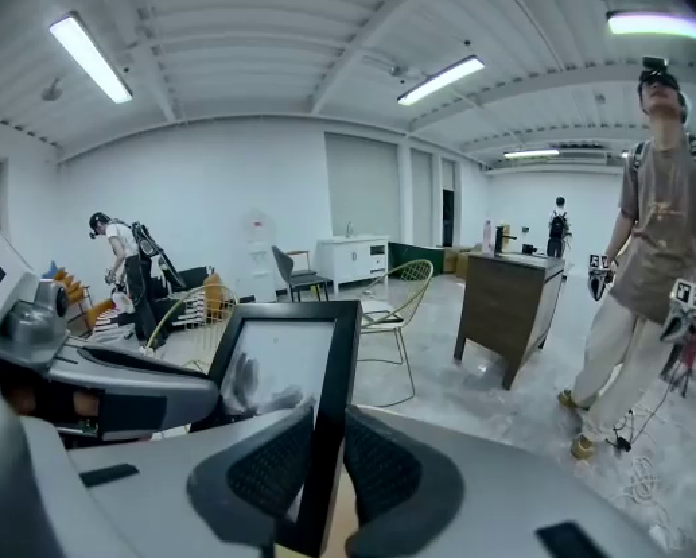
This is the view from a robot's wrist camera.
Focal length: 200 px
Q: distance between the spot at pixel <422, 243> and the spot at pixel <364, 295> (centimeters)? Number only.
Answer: 216.2
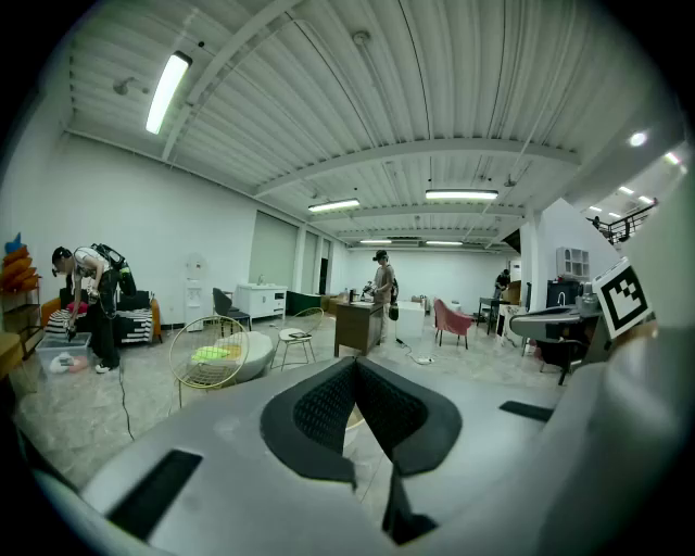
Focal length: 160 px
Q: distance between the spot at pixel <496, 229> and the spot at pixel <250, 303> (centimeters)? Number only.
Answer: 626.9
